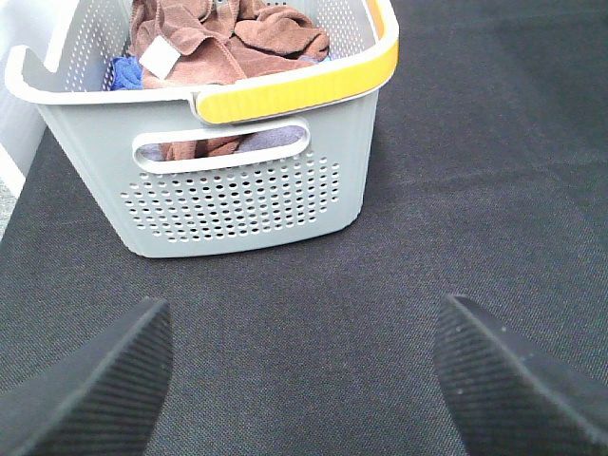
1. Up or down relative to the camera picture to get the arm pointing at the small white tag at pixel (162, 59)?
Shift up, then it points at the small white tag at pixel (162, 59).
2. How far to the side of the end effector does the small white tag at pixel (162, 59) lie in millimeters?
I'd say 126 mm left.
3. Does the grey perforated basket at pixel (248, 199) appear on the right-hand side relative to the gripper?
no
